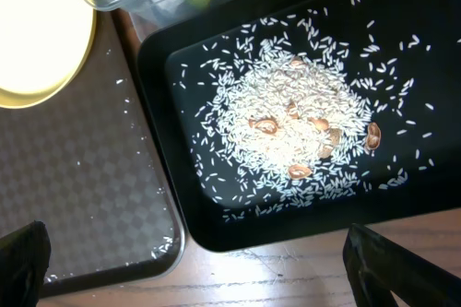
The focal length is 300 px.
**To push the yellow plate @ (16, 19) aside, should the gripper travel along the left or right part of the frame?**
left

**To slide the yellow plate @ (16, 19) toward the centre of the photo, which side of it should you push on, right or left?**
left

**To move the black tray @ (444, 16) to the centre of the picture, should it be slid left or right?**
left

